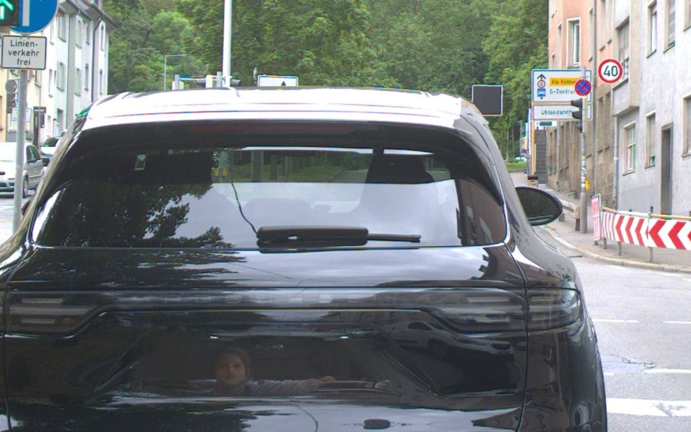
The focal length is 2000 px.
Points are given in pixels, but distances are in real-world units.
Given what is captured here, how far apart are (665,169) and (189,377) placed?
43706 mm

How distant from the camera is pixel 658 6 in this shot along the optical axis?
49979 mm

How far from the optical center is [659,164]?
49.5 meters

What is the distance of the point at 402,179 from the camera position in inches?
218

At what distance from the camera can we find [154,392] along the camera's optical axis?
524cm

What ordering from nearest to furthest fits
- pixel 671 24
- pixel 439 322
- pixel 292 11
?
pixel 439 322 → pixel 671 24 → pixel 292 11

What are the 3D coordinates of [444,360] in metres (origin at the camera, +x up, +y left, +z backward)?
(-0.38, -0.26, -5.28)

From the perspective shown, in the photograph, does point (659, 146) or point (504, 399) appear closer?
point (504, 399)

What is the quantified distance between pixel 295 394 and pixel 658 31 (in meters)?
45.7

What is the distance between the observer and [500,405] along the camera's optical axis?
5.24m

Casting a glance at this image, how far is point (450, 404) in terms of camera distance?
5298mm

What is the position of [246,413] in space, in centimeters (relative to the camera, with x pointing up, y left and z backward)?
(-50, 26, -517)

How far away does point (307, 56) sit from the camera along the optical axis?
211ft

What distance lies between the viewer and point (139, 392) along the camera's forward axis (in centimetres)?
523

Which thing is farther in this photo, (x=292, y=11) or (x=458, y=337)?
(x=292, y=11)

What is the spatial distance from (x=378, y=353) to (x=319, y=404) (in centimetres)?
20

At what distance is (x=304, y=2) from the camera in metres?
61.6

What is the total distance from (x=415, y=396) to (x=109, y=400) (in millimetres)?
811

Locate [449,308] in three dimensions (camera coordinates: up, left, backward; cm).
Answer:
(-25, -28, -538)

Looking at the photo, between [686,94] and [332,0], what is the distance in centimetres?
2118

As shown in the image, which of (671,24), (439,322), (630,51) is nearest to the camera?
(439,322)

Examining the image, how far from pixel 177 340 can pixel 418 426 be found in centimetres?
68

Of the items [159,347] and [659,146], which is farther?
[659,146]
